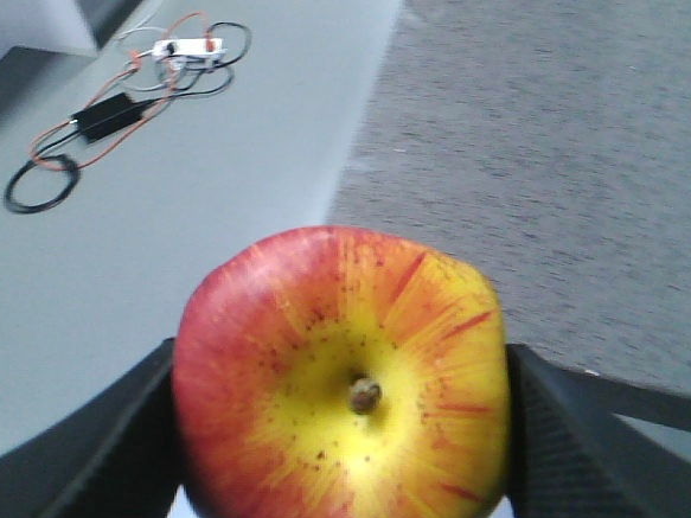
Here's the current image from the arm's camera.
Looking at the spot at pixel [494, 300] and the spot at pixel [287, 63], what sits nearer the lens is the spot at pixel [494, 300].
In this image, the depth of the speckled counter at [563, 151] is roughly forty-one centimetres.
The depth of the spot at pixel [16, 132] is one hundred seventy centimetres.
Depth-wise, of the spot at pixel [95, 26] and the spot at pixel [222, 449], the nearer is the spot at pixel [222, 449].
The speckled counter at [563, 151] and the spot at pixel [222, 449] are thirty-nine centimetres apart.
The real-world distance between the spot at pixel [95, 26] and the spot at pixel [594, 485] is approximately two hundred sixteen centimetres.
